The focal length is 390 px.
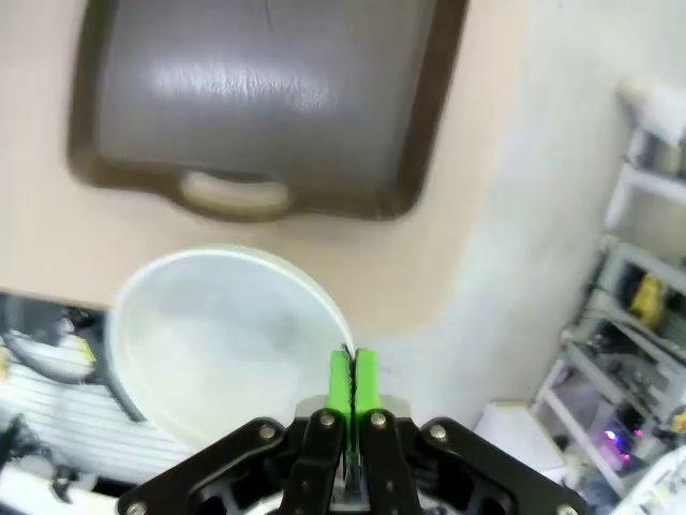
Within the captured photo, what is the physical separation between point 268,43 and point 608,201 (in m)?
1.71

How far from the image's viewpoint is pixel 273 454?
0.10m

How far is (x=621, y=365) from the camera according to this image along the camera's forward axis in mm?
1528

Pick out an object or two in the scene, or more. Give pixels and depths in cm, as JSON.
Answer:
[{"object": "white bowl", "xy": [209, 341], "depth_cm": 18.4}]

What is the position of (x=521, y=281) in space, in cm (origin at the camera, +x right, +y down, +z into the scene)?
(74.6, 6.9, 151.5)

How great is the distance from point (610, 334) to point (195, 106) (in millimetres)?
1980

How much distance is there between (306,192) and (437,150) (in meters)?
0.12

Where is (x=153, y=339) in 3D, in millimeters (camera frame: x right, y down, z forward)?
(-96, 37, 177)

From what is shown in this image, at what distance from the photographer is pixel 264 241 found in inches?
12.61

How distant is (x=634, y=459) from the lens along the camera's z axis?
123.6 centimetres

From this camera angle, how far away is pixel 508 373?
1.73 m

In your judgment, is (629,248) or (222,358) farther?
(629,248)

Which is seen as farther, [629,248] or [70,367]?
[629,248]

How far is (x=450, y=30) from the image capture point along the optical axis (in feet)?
0.84

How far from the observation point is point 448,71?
269 mm

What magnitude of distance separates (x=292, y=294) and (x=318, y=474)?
95mm

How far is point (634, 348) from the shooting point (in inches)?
57.98

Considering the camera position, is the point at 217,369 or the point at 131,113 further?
the point at 131,113
